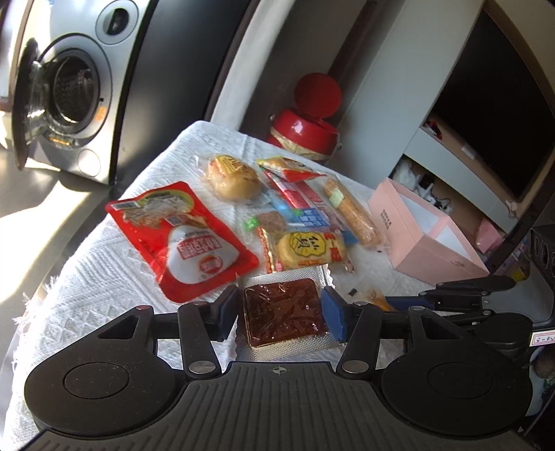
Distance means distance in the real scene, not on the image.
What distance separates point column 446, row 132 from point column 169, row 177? 1813 mm
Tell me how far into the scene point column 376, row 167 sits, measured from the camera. 1451 mm
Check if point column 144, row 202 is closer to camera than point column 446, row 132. Yes
